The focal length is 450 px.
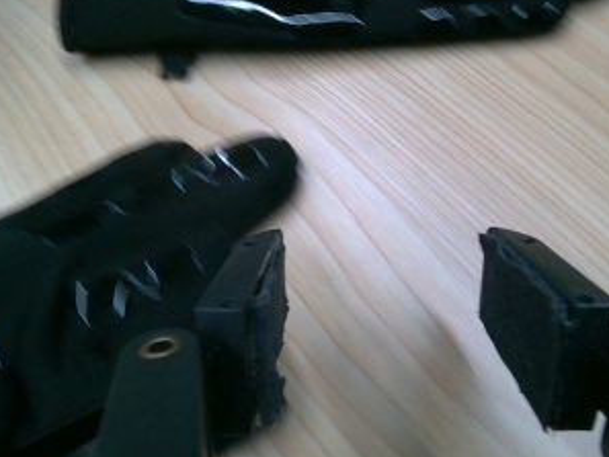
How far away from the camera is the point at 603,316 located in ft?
0.207

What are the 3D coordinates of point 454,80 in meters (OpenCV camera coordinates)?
(0.055, -0.055, 0.160)

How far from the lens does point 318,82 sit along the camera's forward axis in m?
0.164

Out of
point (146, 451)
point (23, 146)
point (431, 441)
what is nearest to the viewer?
point (146, 451)

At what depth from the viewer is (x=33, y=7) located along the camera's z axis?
0.654 ft

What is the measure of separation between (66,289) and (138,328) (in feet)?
0.070

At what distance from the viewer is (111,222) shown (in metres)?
0.127

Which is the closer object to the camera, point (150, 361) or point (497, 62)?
point (150, 361)

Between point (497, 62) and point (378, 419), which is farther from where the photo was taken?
point (497, 62)

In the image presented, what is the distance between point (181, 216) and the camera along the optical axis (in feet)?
0.417

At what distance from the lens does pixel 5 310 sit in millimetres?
99

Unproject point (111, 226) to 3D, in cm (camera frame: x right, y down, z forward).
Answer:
(-5.2, -0.1, 12.7)

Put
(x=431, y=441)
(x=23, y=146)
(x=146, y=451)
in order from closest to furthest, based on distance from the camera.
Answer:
(x=146, y=451), (x=431, y=441), (x=23, y=146)

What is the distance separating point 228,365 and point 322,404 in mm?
53

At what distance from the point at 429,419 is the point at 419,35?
134mm

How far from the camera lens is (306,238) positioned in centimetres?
13.6

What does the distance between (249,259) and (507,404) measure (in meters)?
0.077

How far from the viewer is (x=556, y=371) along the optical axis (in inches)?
2.64

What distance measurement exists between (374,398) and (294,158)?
7.4 cm

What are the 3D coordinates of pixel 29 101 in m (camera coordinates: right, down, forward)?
(-0.100, -0.047, 0.172)

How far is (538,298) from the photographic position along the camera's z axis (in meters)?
0.071

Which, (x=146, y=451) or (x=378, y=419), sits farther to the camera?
(x=378, y=419)

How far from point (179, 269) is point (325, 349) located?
4.4cm
